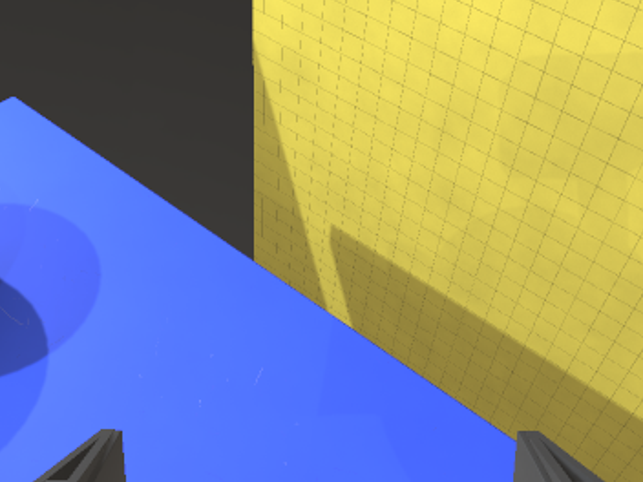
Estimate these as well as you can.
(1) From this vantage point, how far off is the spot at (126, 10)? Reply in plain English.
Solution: Seen from the camera, the spot at (126, 10) lies at a depth of 2.21 m.
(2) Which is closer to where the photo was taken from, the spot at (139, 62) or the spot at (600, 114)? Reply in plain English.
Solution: Comparing how far the spot at (139, 62) and the spot at (600, 114) are from the camera, the nearer is the spot at (600, 114).
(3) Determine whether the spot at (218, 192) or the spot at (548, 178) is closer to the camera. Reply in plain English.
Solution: Of the spot at (218, 192) and the spot at (548, 178), the lower depth value goes to the spot at (548, 178).
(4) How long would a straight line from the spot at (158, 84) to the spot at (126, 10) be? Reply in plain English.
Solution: The distance of the spot at (158, 84) from the spot at (126, 10) is about 0.36 m.
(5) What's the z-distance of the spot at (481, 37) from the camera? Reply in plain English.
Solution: Judging by eye, the spot at (481, 37) is 0.59 m from the camera.
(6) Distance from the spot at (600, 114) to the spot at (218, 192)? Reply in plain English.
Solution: The direct distance between the spot at (218, 192) and the spot at (600, 114) works out to 1.24 m.
